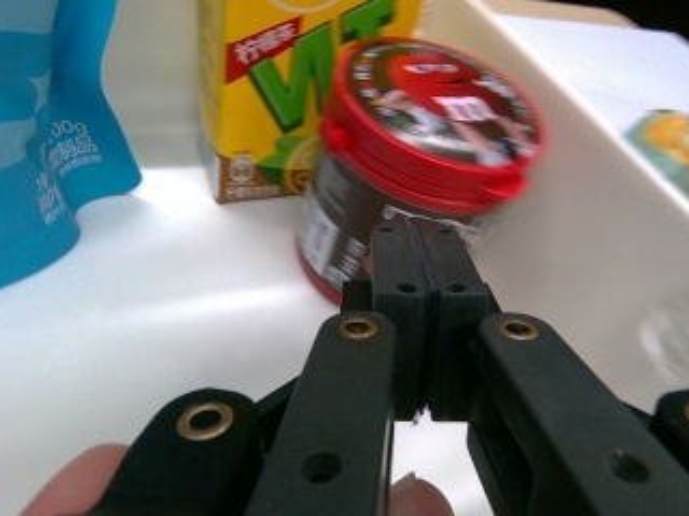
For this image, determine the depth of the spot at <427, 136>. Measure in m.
I'd estimate 0.117 m.
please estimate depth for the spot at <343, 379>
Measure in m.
The depth is 0.064 m.
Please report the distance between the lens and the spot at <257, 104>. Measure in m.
Somewhere near 0.158 m.
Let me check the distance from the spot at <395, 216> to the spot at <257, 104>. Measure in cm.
7.2 cm
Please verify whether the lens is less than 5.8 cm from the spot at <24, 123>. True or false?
false
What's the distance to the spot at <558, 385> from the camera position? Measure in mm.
The spot at <558, 385> sits about 60 mm away.
